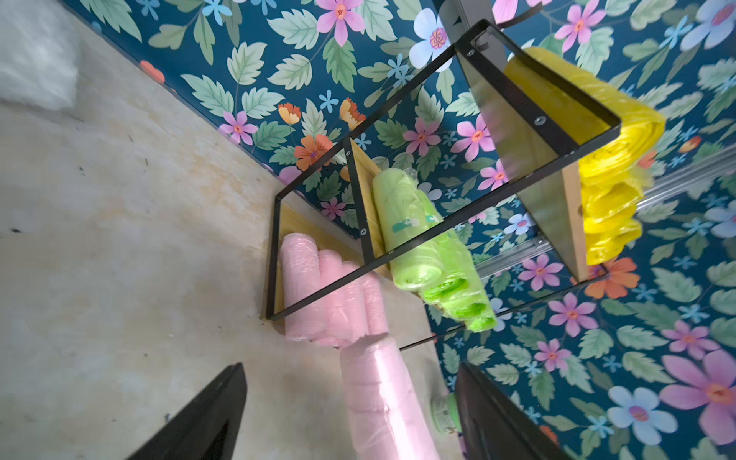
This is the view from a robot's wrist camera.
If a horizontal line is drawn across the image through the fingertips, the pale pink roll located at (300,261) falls above it.
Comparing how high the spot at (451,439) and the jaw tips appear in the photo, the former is lower.
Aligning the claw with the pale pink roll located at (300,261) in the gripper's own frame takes 3 inches left and 4 inches down.
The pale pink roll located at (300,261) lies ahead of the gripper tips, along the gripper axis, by 9 inches.
